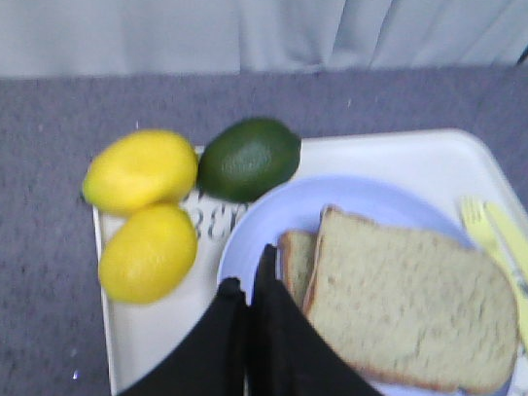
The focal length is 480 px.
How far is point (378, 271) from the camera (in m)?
0.328
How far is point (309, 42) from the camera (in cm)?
46.2
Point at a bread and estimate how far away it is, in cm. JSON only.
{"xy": [415, 308], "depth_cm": 32.1}
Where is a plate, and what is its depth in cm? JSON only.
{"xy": [292, 206], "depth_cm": 40.8}
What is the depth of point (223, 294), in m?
0.112
